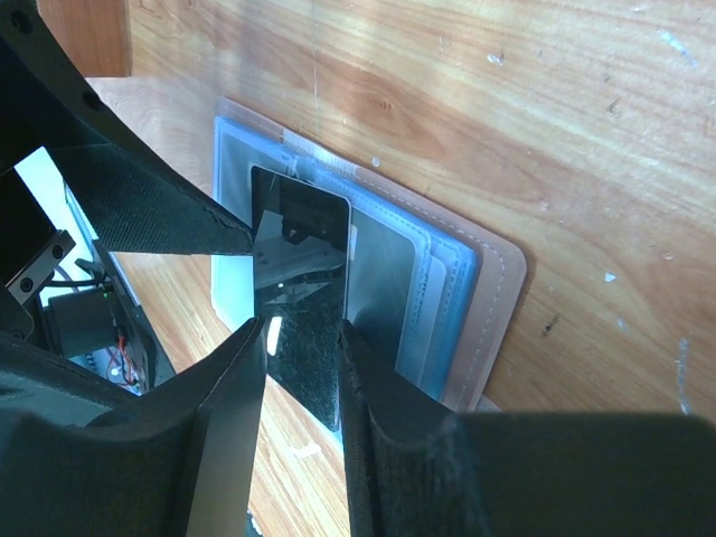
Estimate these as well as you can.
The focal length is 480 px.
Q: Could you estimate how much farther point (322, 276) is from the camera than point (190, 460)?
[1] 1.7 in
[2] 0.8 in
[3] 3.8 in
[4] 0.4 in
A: 3
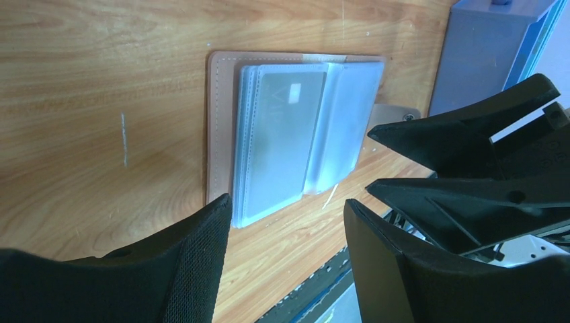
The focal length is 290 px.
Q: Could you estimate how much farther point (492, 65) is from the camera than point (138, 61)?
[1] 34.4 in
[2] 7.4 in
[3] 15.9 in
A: 2
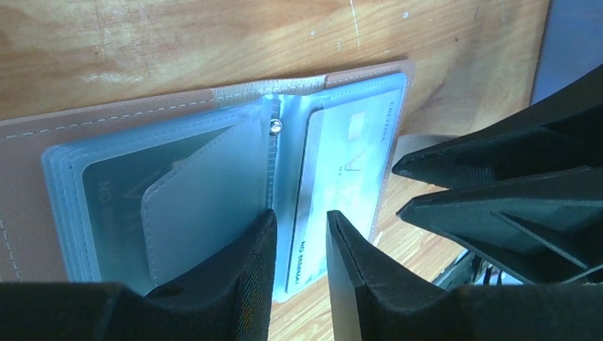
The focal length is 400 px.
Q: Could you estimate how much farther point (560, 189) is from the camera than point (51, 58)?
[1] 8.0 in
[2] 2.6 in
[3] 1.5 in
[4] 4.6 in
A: 2
